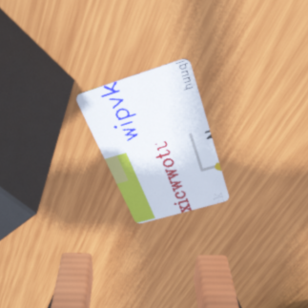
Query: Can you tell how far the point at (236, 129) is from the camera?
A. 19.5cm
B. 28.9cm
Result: A.
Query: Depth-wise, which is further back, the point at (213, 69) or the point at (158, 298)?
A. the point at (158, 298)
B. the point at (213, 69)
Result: A.
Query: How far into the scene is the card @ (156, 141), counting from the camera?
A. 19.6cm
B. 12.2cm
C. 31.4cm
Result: A.
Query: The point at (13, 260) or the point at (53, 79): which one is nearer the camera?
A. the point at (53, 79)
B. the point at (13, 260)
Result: A.
